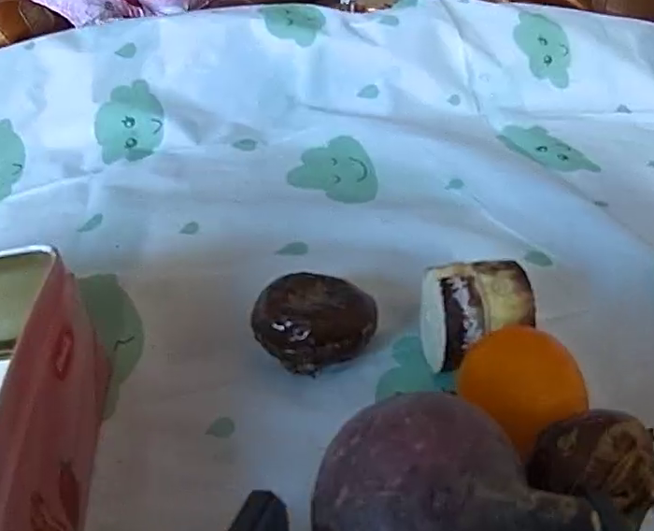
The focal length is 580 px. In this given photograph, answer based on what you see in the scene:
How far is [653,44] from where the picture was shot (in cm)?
39.4

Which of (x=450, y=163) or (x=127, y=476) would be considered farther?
(x=450, y=163)

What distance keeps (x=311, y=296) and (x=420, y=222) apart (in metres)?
0.09

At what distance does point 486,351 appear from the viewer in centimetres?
14.6

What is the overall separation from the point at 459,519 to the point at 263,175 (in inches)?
8.91

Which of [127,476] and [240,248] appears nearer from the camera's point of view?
[127,476]

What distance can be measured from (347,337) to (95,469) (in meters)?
0.09

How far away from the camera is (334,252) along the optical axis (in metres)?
0.23

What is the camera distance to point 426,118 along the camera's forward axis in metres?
0.34

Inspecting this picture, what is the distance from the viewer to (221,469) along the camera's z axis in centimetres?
15.2

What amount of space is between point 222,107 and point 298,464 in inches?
9.81

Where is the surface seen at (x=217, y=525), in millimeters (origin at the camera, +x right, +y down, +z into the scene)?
(-31, 67, 137)

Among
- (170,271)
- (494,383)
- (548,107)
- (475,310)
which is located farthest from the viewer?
(548,107)

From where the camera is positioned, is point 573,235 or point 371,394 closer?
point 371,394

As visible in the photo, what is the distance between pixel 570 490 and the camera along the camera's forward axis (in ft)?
0.36

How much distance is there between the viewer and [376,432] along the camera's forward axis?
0.356 feet

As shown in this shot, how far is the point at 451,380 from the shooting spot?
0.569ft

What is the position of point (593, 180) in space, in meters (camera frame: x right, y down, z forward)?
(0.140, -0.049, 0.280)

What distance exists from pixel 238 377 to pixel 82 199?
16.0 cm

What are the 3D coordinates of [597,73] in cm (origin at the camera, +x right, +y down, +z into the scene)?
(19.2, -15.0, 37.5)

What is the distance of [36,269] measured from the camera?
168mm

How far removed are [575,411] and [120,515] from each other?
126 millimetres

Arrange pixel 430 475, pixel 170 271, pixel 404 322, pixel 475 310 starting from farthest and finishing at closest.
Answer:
1. pixel 170 271
2. pixel 404 322
3. pixel 475 310
4. pixel 430 475
